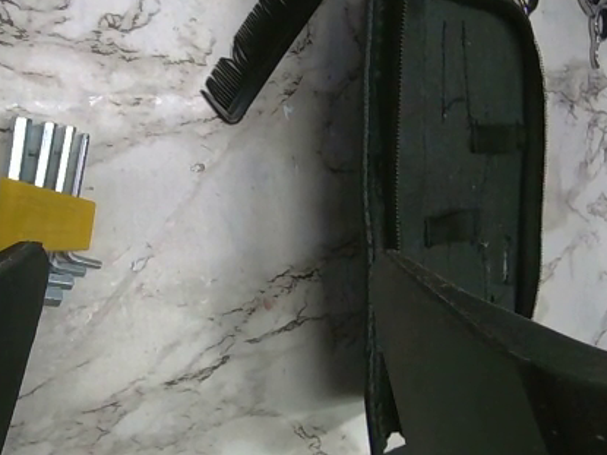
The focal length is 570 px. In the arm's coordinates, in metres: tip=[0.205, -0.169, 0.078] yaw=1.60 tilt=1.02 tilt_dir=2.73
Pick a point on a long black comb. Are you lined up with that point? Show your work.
Long black comb: at (287, 6)
Going straight down, the gripper lands at: (102, 247)
Error right in the picture ≈ 0.083 m
Error up in the picture ≈ 0.100 m
Picture right, in the arm's axes = (cos(yaw), sin(yaw)) = (cos(1.60), sin(1.60)) = (-0.029, 1.000)
Picture up, in the arm's axes = (-sin(yaw), cos(yaw)) = (-1.000, -0.029)
Move = error right × picture right + error up × picture up = 0.083 × (-0.029, 1.000) + 0.100 × (-1.000, -0.029) = (-0.102, 0.080) m
Goal = tip + move = (0.205, -0.169) + (-0.102, 0.080) = (0.103, -0.089) m
Length of the move = √((-0.102)² + 0.080²) = 0.130 m
Lined up (within 0.02 m)? 0.130 ≥ 0.02, so no
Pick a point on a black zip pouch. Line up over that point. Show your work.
Black zip pouch: at (452, 72)
Going straight down, the gripper lands at: (102, 247)
Error right in the picture ≈ 0.194 m
Error up in the picture ≈ 0.083 m
Picture right, in the arm's axes = (cos(yaw), sin(yaw)) = (cos(1.60), sin(1.60)) = (-0.029, 1.000)
Picture up, in the arm's axes = (-sin(yaw), cos(yaw)) = (-1.000, -0.029)
Move = error right × picture right + error up × picture up = 0.194 × (-0.029, 1.000) + 0.083 × (-1.000, -0.029) = (-0.089, 0.192) m
Goal = tip + move = (0.205, -0.169) + (-0.089, 0.192) = (0.116, 0.023) m
Length of the move = √((-0.089)² + 0.192²) = 0.212 m
Lined up to begin with (within 0.02 m)? 0.212 ≥ 0.02, so no
